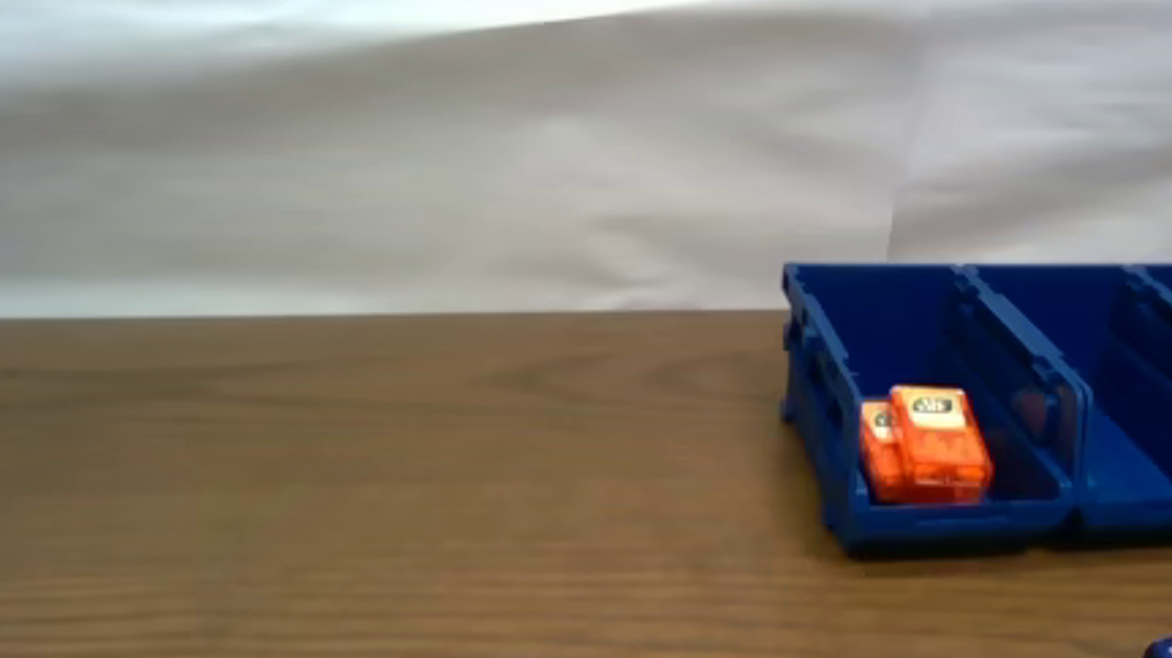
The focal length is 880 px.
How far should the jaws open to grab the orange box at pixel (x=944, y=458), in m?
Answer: 0.036m.
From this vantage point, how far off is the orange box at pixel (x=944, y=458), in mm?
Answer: 383mm.
